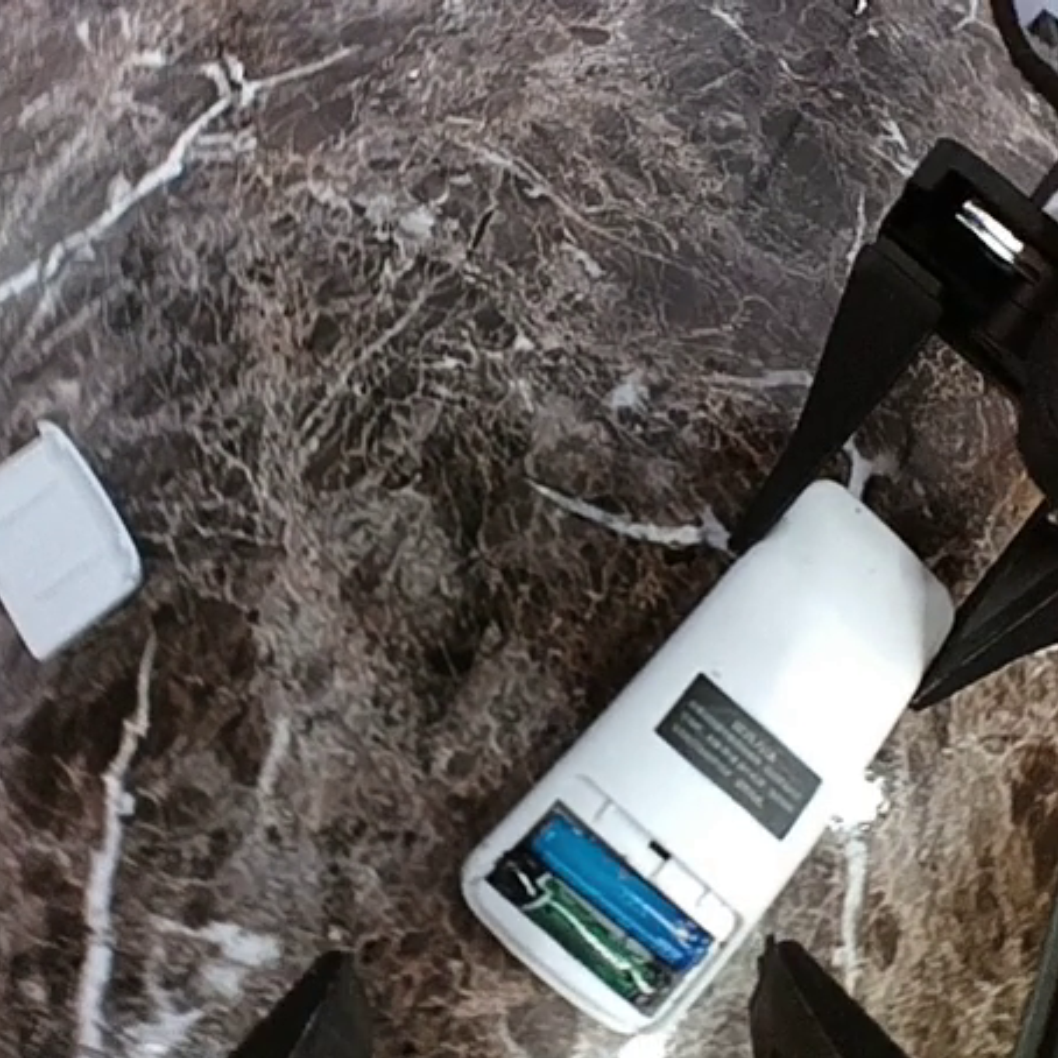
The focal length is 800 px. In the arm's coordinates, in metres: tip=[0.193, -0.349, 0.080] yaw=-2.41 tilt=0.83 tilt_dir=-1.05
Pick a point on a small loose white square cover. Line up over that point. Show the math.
Small loose white square cover: at (45, 537)
Where the gripper would land: (496, 946)
Offset right in the picture ≈ -0.109 m
Offset up in the picture ≈ 0.083 m
Picture right, in the arm's axes = (cos(yaw), sin(yaw)) = (cos(-2.41), sin(-2.41)) = (-0.744, -0.668)
Picture up, in the arm's axes = (-sin(yaw), cos(yaw)) = (0.668, -0.744)
Move = offset right × picture right + offset up × picture up = -0.109 × (-0.744, -0.668) + 0.083 × (0.668, -0.744) = (0.137, 0.011) m
Target = tip + move = (0.193, -0.349) + (0.137, 0.011) = (0.330, -0.338) m
Distance to move = √(0.137² + 0.011²) = 0.137 m
Already lined up (within 0.02 m)? 0.137 ≥ 0.02, so no
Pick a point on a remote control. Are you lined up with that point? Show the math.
Remote control: at (730, 746)
Where the gripper would land: (496, 946)
Offset right in the picture ≈ 0.047 m
Offset up in the picture ≈ 0.040 m
Picture right, in the arm's axes = (cos(yaw), sin(yaw)) = (cos(-2.41), sin(-2.41)) = (-0.744, -0.668)
Picture up, in the arm's axes = (-sin(yaw), cos(yaw)) = (0.668, -0.744)
Move = offset right × picture right + offset up × picture up = 0.047 × (-0.744, -0.668) + 0.040 × (0.668, -0.744) = (-0.008, -0.061) m
Target = tip + move = (0.193, -0.349) + (-0.008, -0.061) = (0.185, -0.410) m
Distance to move = √((-0.008)² + (-0.061)²) = 0.062 m
Lined up (within 0.02 m)? 0.062 ≥ 0.02, so no
